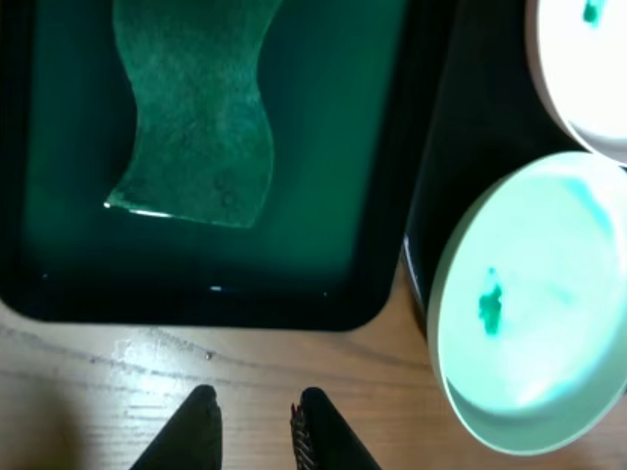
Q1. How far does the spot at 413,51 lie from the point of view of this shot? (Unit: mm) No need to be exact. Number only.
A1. 253

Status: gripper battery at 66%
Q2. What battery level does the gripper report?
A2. The gripper reports a battery level of 66%.

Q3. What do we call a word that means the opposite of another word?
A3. A word with the opposite meaning is called an antonym.

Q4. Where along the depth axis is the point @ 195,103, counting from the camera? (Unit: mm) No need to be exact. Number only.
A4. 207

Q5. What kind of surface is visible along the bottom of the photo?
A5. A wooden surface

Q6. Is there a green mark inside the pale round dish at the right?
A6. Yes, there is a green mark inside it.

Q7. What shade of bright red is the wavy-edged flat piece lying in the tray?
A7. It's green, not red

